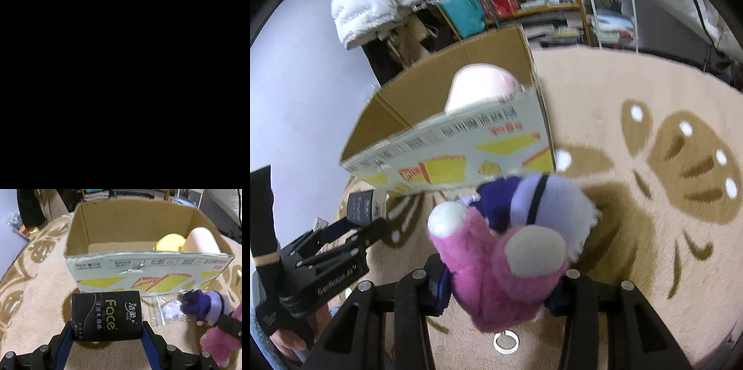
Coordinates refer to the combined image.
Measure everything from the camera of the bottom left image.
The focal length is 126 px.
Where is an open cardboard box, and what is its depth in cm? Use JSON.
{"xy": [150, 271], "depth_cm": 14.2}
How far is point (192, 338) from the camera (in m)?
0.165
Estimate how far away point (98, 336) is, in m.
0.103
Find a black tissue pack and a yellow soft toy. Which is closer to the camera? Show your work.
Black tissue pack: at (106, 315), depth: about 10.6 cm
Yellow soft toy: at (170, 242), depth: about 20.0 cm
Depths: 10.6 < 20.0
Answer: black tissue pack
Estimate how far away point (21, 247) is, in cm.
96.0
